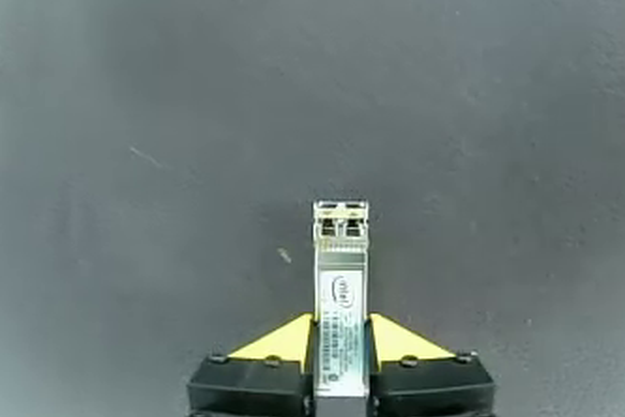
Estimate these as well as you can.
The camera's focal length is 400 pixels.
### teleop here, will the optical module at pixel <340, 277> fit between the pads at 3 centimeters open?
Yes

